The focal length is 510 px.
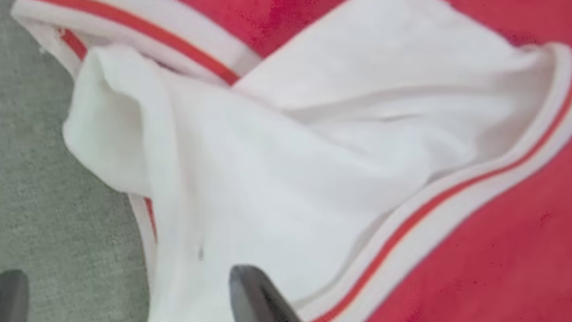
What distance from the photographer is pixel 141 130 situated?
0.495ft

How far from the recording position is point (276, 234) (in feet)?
0.574

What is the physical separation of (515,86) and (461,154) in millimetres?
29

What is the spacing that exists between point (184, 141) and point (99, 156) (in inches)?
1.08

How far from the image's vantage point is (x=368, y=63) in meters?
0.181

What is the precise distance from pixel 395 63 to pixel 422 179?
40mm

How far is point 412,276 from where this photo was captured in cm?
19.7

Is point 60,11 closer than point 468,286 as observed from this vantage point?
Yes

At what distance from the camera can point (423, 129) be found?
0.191 meters

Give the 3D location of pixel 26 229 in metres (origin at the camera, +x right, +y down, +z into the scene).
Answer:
(-0.086, 0.022, 0.154)

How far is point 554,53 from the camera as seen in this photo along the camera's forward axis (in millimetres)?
205

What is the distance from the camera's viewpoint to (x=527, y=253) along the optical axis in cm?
21.0

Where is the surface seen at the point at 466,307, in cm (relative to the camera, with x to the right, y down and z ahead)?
(6.3, 5.3, 20.5)

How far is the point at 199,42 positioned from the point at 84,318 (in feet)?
0.330

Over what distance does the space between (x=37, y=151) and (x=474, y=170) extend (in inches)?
5.89

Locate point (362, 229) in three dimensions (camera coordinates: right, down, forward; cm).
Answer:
(2.5, 2.3, 18.9)

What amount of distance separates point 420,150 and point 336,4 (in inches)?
2.20

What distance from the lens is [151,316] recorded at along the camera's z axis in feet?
0.538

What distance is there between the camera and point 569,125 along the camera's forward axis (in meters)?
0.207
